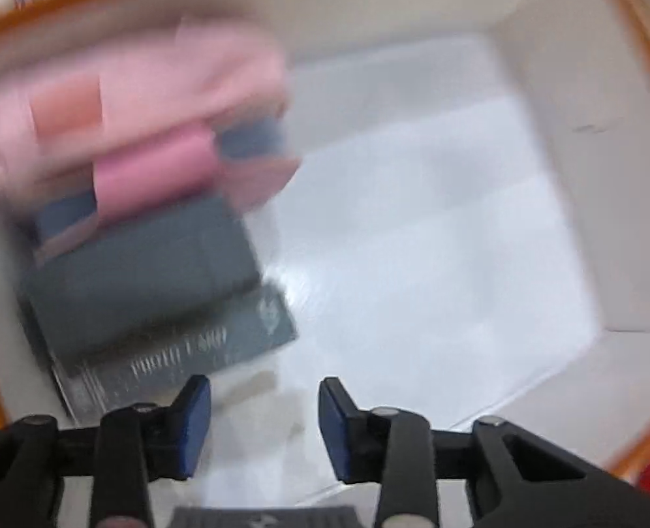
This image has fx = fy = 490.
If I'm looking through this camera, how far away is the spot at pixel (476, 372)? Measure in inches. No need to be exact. The depth is 12 in.
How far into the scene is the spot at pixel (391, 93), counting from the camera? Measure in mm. 307 mm from the camera.
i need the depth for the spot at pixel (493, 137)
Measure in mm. That's 323 mm.
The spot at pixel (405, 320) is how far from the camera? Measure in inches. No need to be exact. I'd say 11 in.
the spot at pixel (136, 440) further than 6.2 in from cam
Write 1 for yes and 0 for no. 0
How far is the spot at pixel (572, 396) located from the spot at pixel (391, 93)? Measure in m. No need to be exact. About 0.23 m, straight-line.
